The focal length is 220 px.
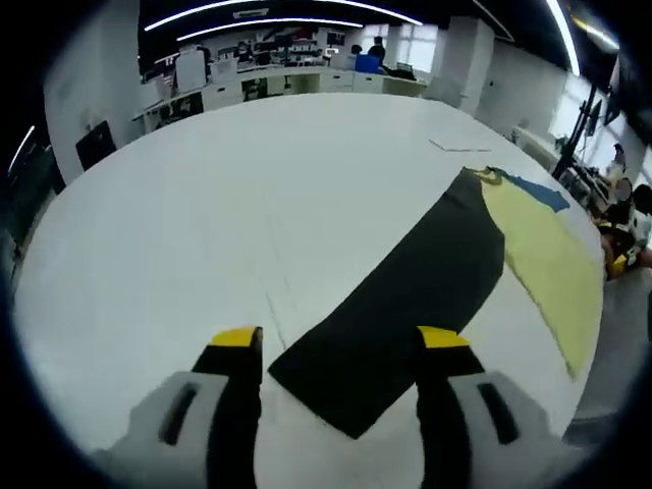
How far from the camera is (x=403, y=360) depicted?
0.154 metres

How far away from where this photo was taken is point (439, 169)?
1.204ft

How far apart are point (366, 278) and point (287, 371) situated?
0.114 metres

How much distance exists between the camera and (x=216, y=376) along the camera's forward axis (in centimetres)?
6.2

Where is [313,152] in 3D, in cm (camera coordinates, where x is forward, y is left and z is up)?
(38.3, 4.1, 16.7)

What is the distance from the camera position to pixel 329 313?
0.183 metres

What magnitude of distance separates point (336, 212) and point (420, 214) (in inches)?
4.53

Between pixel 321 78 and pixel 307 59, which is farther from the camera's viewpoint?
pixel 307 59

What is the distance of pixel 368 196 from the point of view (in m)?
0.299

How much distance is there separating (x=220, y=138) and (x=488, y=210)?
0.603 m

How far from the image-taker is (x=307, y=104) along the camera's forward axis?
596 millimetres

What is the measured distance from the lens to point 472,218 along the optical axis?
0.896ft

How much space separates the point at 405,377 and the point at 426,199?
0.248m

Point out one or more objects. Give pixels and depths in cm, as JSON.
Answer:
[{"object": "dark sleeve", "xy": [402, 295], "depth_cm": 19.4}]

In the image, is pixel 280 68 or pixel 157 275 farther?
pixel 280 68

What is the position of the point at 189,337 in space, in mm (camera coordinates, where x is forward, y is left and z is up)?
(151, 134, -90)

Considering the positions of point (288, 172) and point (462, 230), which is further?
point (288, 172)

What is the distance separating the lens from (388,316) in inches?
7.10
